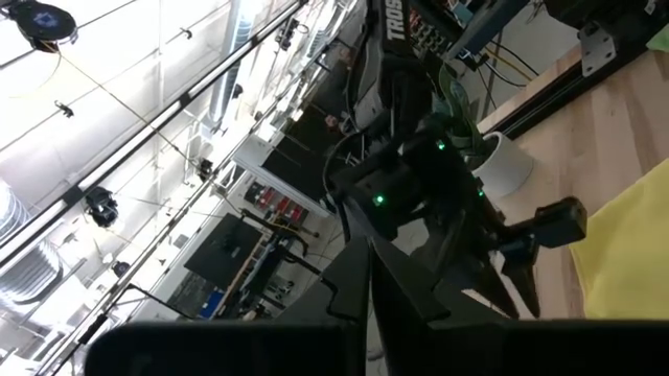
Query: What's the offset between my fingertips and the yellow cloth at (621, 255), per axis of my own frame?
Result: Right: 28.6 cm / down: 12.7 cm / forward: 21.1 cm.
